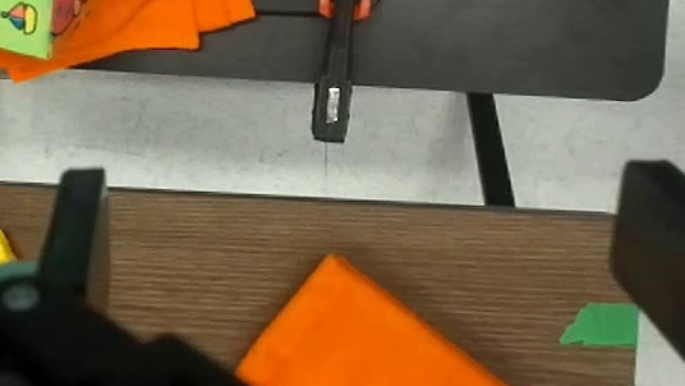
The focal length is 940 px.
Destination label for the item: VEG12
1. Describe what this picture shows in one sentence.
A gripper's dark fingers frame a wood-grain table with a folded orange cloth and a piece of green tape on it, while a black table beyond holds more orange fabric and a black clamp.
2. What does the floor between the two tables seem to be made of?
It looks like pale, speckled tile or a similar hard flooring.
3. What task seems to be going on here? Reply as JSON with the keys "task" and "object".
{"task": "folding or picking up", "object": "orange cloth"}
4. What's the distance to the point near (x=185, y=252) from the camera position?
about 0.580m
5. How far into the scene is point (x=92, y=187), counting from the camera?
about 0.144m
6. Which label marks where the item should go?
VEG12
